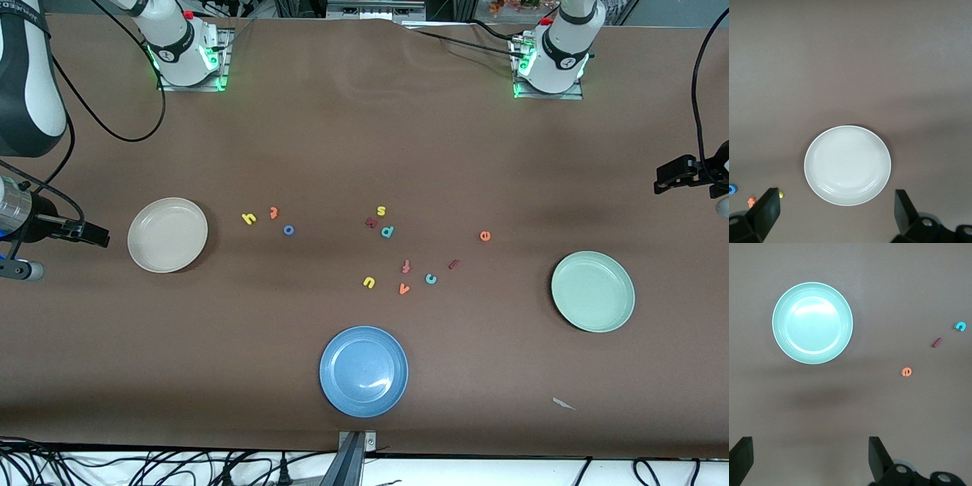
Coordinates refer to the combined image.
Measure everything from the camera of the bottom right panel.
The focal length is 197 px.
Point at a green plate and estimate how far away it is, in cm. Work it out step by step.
Pixel: (812, 323)
Endpoints: (812, 282), (812, 364)
Span in pixels = 364 - 282 = 82 px
True span ≈ 19.7 cm
Depth = focal length × true span / span in pixels = 197 × 19.7 / 82 = 47.3 cm
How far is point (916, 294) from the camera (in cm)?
49.1
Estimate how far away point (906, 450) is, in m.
0.58
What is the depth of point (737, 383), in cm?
53.1
